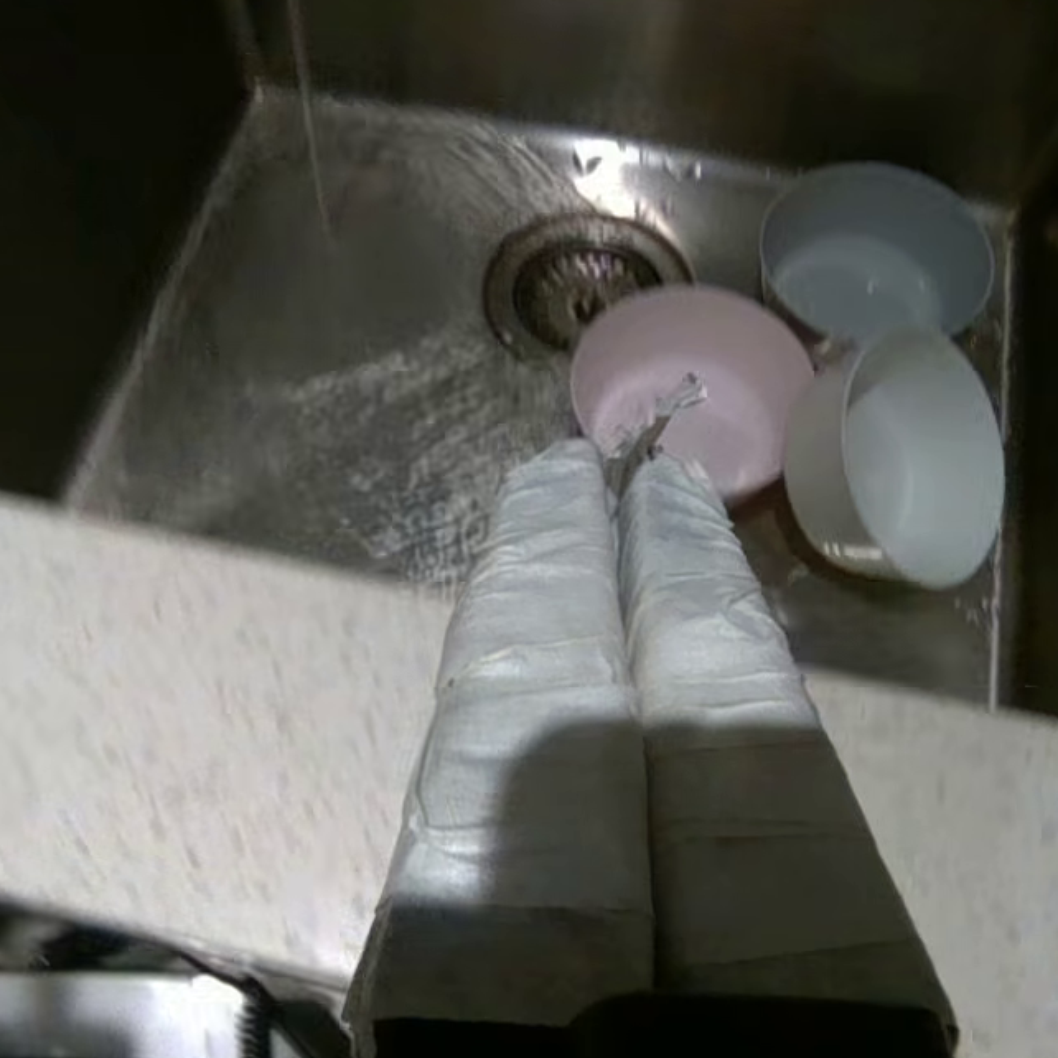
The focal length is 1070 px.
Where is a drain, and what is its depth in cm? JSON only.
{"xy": [582, 259], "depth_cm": 60.1}
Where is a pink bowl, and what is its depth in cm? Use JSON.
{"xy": [669, 333], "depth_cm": 53.8}
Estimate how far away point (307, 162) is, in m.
0.636
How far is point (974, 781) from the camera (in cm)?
25.1
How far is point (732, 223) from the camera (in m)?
0.605
